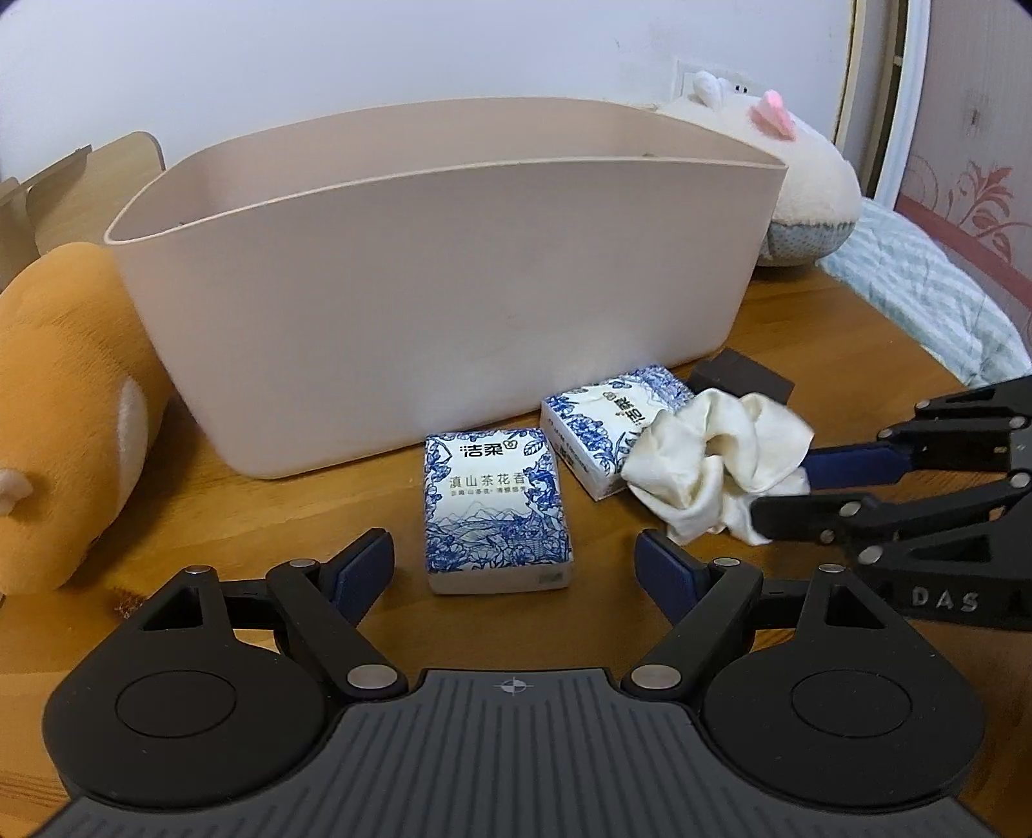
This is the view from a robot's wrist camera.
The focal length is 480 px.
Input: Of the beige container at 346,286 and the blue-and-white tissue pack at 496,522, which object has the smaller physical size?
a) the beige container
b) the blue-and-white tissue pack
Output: b
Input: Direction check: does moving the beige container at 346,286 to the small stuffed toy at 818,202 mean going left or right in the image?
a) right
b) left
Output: a
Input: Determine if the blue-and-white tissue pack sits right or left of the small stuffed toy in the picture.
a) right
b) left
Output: b
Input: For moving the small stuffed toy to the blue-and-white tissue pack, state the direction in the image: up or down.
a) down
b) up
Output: a
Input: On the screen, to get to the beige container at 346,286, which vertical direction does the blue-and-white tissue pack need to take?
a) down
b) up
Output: b
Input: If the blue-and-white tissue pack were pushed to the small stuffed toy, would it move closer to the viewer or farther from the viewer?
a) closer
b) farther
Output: b
